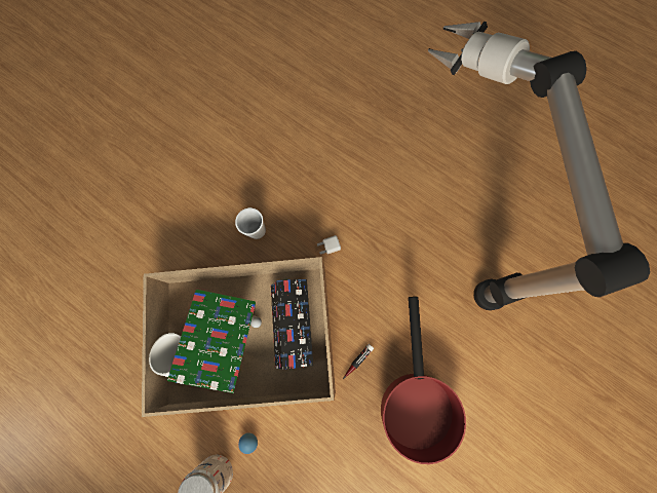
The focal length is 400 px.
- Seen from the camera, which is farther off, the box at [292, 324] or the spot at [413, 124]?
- The spot at [413, 124].
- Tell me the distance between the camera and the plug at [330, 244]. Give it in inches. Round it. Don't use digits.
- Thirty-nine inches.
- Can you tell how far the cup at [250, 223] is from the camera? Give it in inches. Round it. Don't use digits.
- Forty inches.
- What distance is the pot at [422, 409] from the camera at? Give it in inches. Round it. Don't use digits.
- Thirty-six inches.
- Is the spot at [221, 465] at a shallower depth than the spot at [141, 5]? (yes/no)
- Yes.
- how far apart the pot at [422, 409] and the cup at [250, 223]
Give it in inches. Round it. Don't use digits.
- Twenty-four inches.
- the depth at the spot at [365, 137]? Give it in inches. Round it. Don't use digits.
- Forty-two inches.
